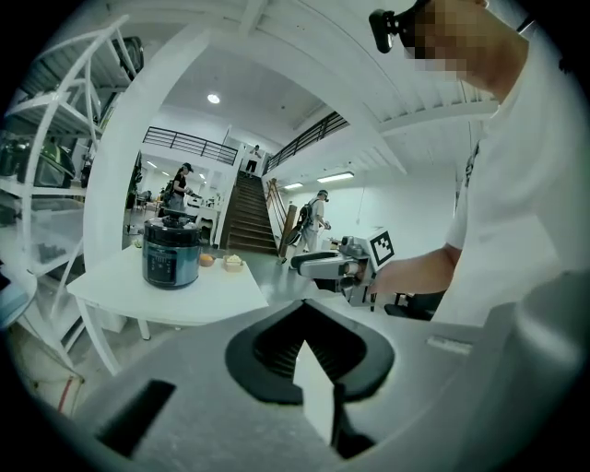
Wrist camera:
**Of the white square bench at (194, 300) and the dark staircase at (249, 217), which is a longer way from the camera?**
The dark staircase.

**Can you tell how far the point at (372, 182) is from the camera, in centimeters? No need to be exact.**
Around 300 cm.

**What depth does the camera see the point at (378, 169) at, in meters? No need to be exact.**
Around 2.89 m.

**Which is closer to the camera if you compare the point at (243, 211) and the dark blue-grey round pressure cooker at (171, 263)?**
The dark blue-grey round pressure cooker at (171, 263).

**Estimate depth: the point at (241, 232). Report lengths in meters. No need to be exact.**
Around 3.31 m.

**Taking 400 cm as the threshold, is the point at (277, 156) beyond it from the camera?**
Yes.

